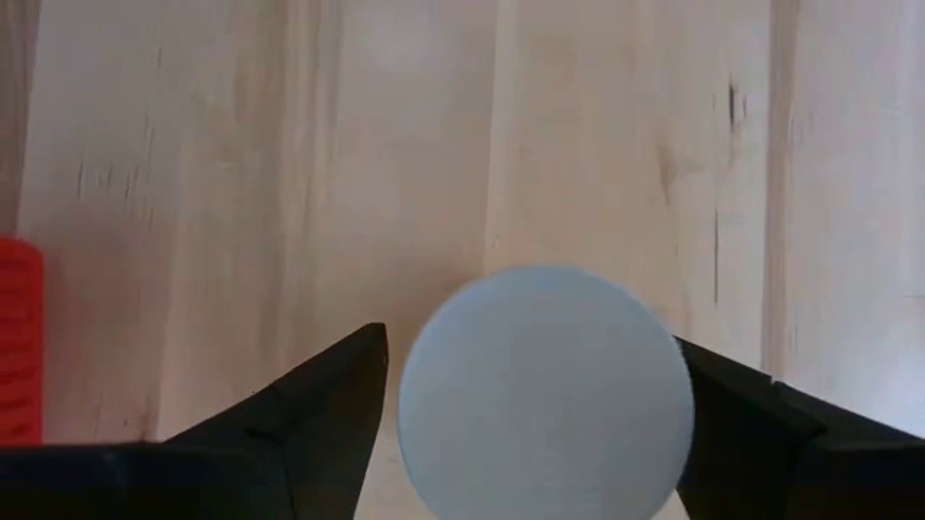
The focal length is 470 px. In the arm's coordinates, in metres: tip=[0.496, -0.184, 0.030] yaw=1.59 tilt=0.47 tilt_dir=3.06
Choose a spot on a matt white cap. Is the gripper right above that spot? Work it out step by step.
Matt white cap: pixel (545, 390)
Spot straight below the gripper: (516, 340)
Offset right in the image ≈ -0.002 m
Offset up in the image ≈ -0.005 m
Image right, in the arm's axes = (cos(yaw), sin(yaw)) = (cos(1.59), sin(1.59)) = (-0.019, 1.000)
Image up, in the arm's axes = (-sin(yaw), cos(yaw)) = (-1.000, -0.019)
Move = offset right × image right + offset up × image up = -0.002 × (-0.019, 1.000) + (-0.005) × (-1.000, -0.019) = (0.005, -0.002) m
Goal = tip + move = (0.496, -0.184) + (0.005, -0.002) = (0.501, -0.186) m
Length of the move = √(0.005² + (-0.002)²) = 0.005 m
Lined up (within 0.02 m)? 0.005 < 0.02, so yes
